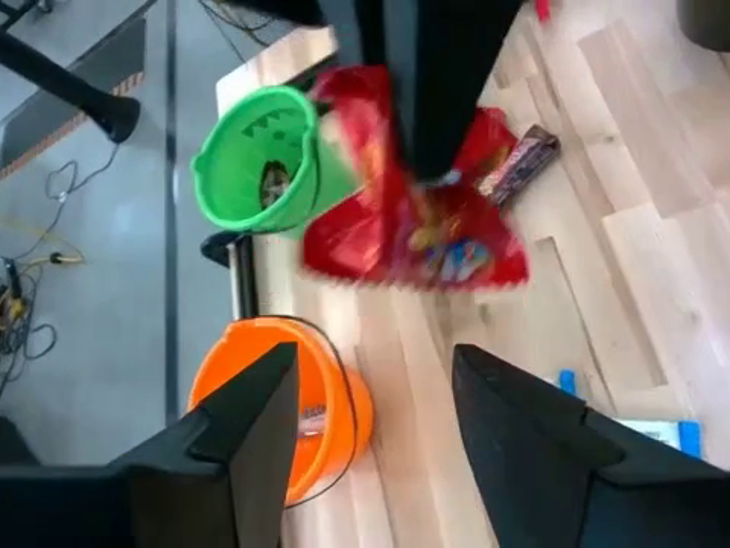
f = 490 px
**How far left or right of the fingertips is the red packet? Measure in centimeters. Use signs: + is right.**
0.8

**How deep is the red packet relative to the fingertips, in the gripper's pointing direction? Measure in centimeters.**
2.3

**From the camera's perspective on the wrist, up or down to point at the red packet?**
up

